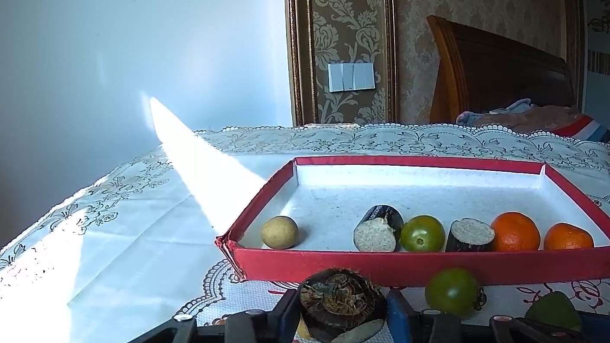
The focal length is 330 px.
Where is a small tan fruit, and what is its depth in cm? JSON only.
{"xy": [279, 232], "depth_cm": 25.2}
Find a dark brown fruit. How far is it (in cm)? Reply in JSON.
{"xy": [341, 305], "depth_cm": 14.0}
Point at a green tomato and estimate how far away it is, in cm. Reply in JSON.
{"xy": [422, 232], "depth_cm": 23.0}
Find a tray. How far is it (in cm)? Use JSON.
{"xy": [433, 266], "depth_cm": 20.1}
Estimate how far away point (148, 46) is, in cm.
66.0
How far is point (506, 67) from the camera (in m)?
1.370
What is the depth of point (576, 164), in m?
0.457
